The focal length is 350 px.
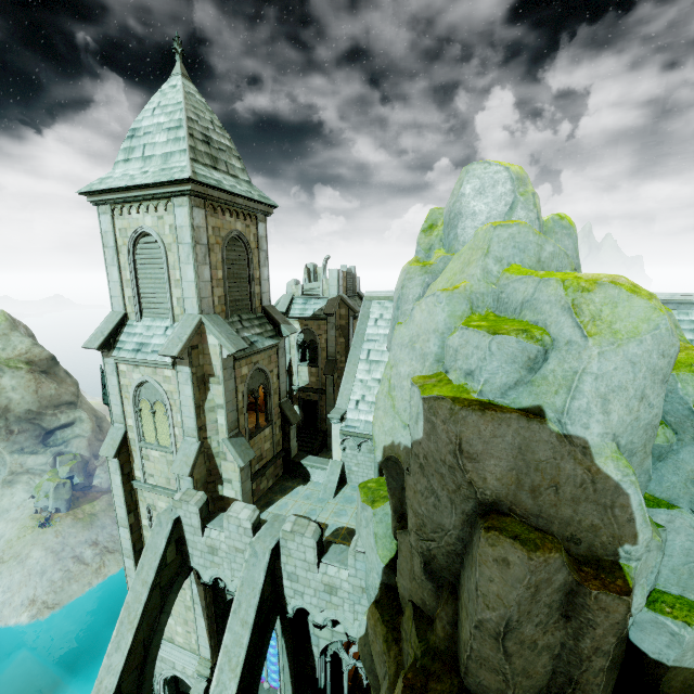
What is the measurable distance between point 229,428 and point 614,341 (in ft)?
43.6

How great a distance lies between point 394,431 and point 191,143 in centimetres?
1325

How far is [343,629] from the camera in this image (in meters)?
12.7

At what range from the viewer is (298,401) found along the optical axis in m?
29.3

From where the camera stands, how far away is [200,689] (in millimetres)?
15492

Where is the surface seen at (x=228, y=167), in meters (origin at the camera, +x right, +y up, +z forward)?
(-5.23, 7.91, 15.29)

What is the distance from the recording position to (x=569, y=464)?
16.8ft

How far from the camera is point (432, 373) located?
7.14 metres

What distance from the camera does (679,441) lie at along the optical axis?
5.96 m

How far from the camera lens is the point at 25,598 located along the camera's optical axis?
41688 millimetres

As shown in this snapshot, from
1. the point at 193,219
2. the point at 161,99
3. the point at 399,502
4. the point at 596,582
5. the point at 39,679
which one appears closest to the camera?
the point at 596,582

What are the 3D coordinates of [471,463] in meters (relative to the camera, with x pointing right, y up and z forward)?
(1.94, -1.82, 5.42)

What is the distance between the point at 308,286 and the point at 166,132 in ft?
50.2

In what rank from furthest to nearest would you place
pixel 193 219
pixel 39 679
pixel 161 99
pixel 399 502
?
pixel 39 679 → pixel 161 99 → pixel 193 219 → pixel 399 502

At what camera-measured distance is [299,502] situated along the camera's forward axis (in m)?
16.5

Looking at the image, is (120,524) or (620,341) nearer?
(620,341)

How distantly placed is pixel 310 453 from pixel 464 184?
23070 millimetres

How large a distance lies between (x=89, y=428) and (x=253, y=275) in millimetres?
60185

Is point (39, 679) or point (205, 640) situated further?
point (39, 679)

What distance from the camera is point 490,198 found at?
9258mm

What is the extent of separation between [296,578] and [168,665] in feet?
39.3

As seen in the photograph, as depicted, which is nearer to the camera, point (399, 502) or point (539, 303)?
point (539, 303)

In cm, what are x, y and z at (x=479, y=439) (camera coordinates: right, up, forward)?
(206, -144, 538)
